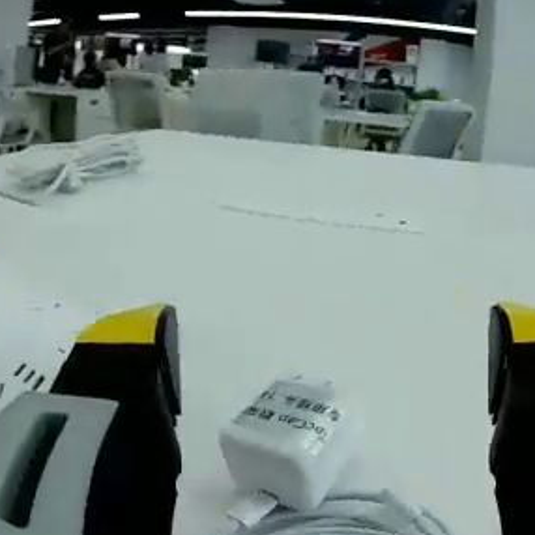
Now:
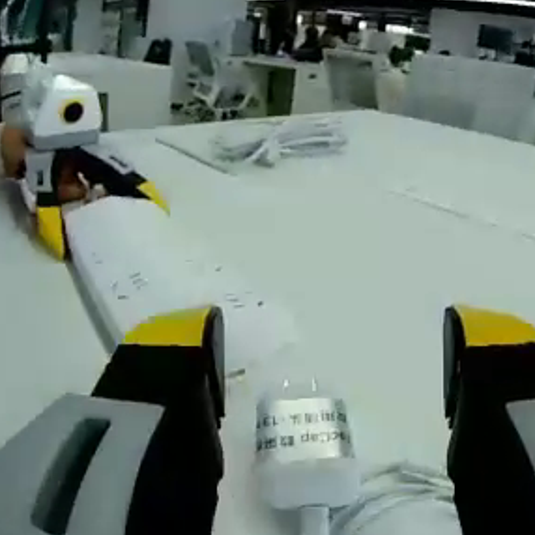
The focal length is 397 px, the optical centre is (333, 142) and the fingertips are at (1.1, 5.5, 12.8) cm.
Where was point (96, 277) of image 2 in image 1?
out of view
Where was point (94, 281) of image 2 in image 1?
out of view
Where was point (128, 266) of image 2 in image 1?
out of view
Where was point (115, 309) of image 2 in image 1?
out of view
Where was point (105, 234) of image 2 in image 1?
out of view
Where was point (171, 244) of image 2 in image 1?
out of view
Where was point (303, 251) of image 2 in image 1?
[132, 274]
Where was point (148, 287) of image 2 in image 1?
out of view
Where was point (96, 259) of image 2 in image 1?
out of view
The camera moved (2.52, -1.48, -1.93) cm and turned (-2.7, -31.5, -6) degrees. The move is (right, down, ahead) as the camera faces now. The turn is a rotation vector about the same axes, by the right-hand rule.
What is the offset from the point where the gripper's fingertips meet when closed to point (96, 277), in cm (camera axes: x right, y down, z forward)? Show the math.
Same point in image 1: out of view, so can't triangulate
Depth by eye ≈ 20.9 cm
Right of the camera ≈ -15.1 cm
Down from the camera ≈ 8.6 cm
Offset = (right, down, depth) - fingertips = (-15.1, 8.6, 20.9) - (1.1, 5.5, 12.8) = (-16.2, 3.1, 8.1) cm
Would closing now pinch that exact spot? no
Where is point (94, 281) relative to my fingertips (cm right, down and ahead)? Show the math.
Same point in image 1: out of view, so can't triangulate
Depth by eye ≈ 20.7 cm
Right of the camera ≈ -15.2 cm
Down from the camera ≈ 8.8 cm
Offset = (right, down, depth) - fingertips = (-15.2, 8.8, 20.7) - (1.1, 5.5, 12.8) = (-16.3, 3.3, 7.9) cm
Would closing now pinch that exact spot? no
